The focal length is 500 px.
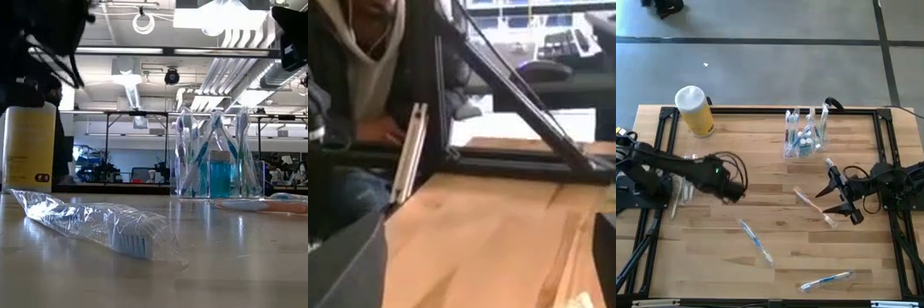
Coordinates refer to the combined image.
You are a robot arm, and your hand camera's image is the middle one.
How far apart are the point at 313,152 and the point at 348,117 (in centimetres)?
52.8

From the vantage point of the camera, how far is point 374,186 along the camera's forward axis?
4.048 feet

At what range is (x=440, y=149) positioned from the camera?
731mm

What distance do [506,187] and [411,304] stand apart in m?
0.27

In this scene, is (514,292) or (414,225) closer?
(514,292)

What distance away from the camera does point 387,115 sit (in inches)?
55.83

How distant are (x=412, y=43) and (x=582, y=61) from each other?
1.602 feet

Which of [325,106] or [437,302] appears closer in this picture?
[437,302]

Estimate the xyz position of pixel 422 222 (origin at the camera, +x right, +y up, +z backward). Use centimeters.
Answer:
(-4.8, -8.3, -60.1)

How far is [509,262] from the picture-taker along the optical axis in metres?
0.51

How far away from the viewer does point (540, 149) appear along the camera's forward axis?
0.76 metres

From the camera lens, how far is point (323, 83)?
1295 mm

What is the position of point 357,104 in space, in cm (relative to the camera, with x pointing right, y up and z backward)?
(-28.4, 13.4, -134.4)

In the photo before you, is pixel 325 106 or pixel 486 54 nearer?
pixel 486 54

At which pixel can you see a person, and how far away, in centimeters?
(359, 39), 128.9 centimeters

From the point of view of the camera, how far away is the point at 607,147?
76.9cm

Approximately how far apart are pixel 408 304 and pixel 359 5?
982 millimetres

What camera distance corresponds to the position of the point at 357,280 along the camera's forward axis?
0.08 meters
